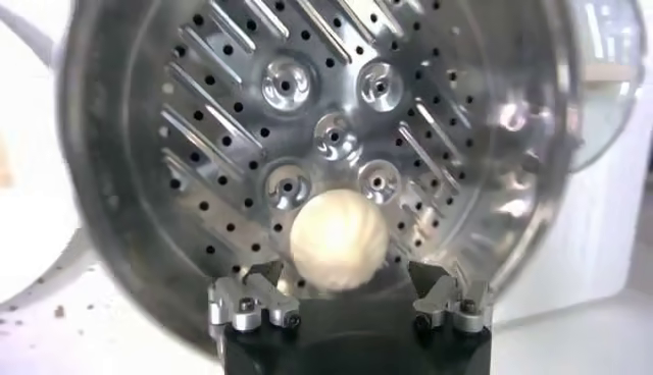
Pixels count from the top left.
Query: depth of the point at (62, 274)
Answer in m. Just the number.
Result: 0.369
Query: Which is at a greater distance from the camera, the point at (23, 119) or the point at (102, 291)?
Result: point at (102, 291)
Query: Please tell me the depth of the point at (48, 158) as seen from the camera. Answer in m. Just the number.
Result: 0.339
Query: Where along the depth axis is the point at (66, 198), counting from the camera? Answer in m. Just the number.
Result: 0.351
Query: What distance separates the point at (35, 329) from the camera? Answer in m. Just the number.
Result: 0.377
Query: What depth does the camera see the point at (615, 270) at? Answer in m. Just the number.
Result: 0.621
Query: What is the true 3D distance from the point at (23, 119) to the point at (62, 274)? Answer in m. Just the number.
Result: 0.169
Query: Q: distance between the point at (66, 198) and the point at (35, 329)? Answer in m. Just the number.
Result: 0.162
